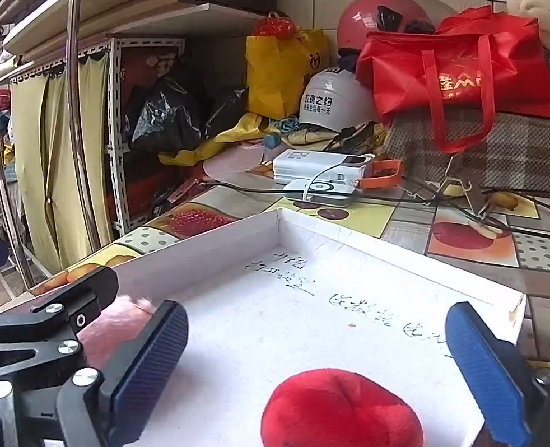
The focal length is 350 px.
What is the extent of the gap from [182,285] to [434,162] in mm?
537

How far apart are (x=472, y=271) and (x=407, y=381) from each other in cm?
16.2

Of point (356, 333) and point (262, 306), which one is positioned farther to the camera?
point (262, 306)

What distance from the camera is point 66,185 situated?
112.8cm

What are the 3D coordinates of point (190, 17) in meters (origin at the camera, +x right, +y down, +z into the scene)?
(-0.219, -0.494, 0.718)

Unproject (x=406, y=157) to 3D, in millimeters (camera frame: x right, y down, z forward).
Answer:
(263, -133, 649)

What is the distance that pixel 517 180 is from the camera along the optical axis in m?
0.541

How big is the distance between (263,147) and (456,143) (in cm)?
46.4

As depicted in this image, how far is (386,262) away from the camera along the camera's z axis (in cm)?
27.4

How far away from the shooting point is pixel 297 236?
1.124ft

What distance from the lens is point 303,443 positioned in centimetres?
9.9

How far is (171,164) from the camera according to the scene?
43.47 inches

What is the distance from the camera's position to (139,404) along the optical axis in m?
0.079

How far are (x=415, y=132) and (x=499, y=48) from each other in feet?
0.793

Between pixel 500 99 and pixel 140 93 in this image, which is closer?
pixel 500 99

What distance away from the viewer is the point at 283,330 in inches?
9.48

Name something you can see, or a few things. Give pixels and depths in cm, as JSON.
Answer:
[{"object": "red plush", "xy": [341, 433], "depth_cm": 9.9}]

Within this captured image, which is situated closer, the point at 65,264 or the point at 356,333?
the point at 356,333
